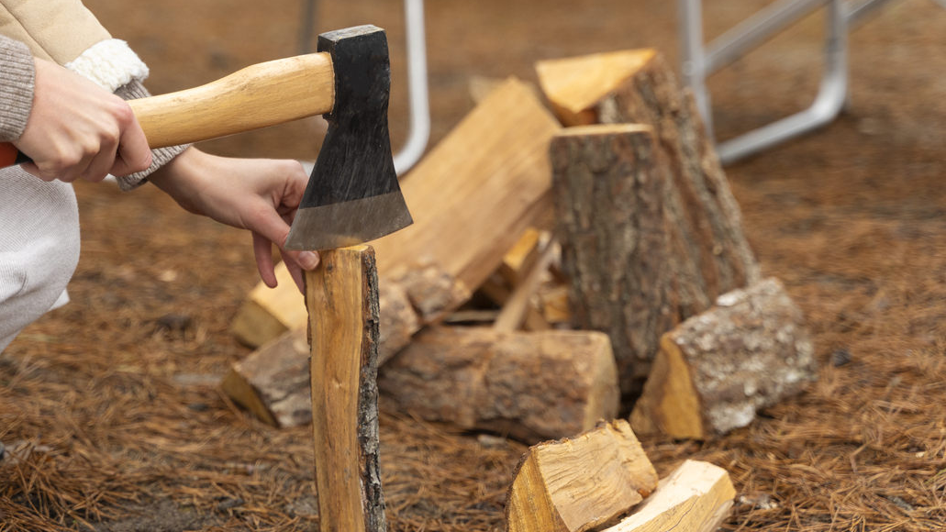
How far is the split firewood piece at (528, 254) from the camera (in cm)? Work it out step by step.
Opposite edges: (547, 231), (509, 287)
Physical span ≈ 7.5 cm
Span in pixels = sqrt((547 - 509)^2 + (287 - 231)^2) = 68 px
Focal length ≈ 3660 px
Depth = focal length * physical span / span in pixels = 3660 * 7.5 / 68 = 403.7 cm
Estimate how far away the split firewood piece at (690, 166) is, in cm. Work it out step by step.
Opposite edges: (574, 56), (759, 277)
Physical span ≈ 31.2 cm
Span in pixels = sqrt((759 - 574)^2 + (277 - 56)^2) = 288 px
Depth = focal length * physical span / span in pixels = 3660 * 31.2 / 288 = 396.5 cm
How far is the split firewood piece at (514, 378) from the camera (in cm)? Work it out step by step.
Opposite edges: (378, 381), (619, 388)
Physical span ≈ 25.3 cm
Span in pixels = sqrt((619 - 378)^2 + (388 - 381)^2) = 241 px
Depth = focal length * physical span / span in pixels = 3660 * 25.3 / 241 = 384.2 cm
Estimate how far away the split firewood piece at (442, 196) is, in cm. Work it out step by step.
Opposite edges: (252, 345), (546, 108)
Physical span ≈ 41.4 cm
Span in pixels = sqrt((546 - 252)^2 + (345 - 108)^2) = 378 px
Depth = focal length * physical span / span in pixels = 3660 * 41.4 / 378 = 400.9 cm
